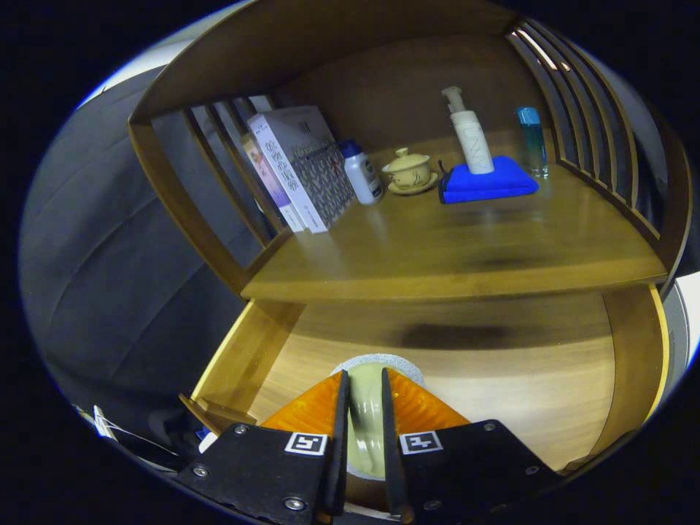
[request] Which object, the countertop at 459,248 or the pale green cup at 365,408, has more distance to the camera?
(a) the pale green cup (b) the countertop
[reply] b
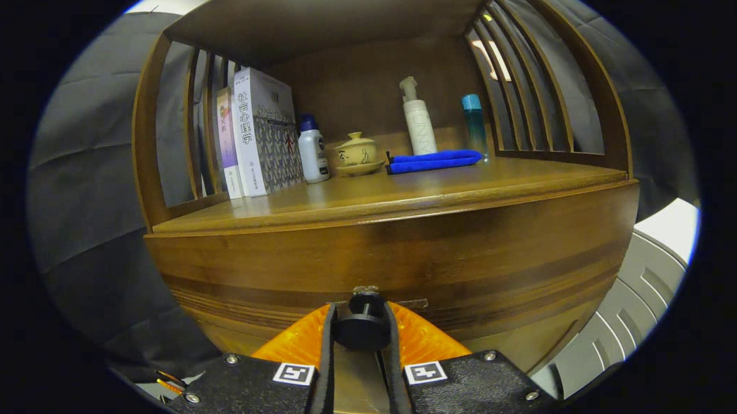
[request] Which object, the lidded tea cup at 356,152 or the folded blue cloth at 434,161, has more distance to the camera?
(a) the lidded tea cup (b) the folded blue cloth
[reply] a
